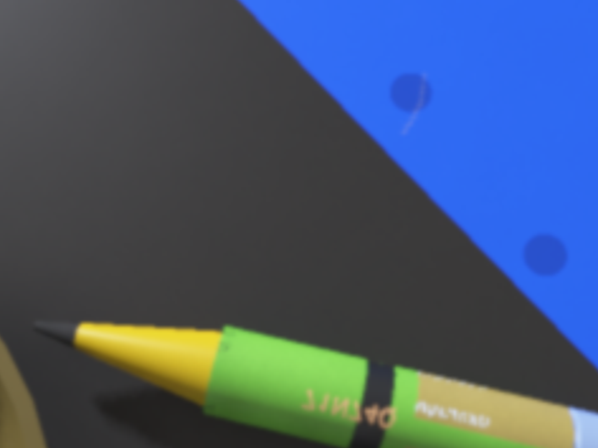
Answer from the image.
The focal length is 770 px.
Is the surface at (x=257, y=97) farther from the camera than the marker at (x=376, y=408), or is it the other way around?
The surface at (x=257, y=97)

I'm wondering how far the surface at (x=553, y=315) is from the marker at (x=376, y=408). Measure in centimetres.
Approx. 4.5 centimetres

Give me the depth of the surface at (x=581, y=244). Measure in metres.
Approx. 0.161 metres

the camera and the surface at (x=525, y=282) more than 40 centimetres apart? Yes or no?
No

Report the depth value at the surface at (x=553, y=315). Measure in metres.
Approx. 0.157 metres

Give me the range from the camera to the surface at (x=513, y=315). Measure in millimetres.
Approx. 157 millimetres

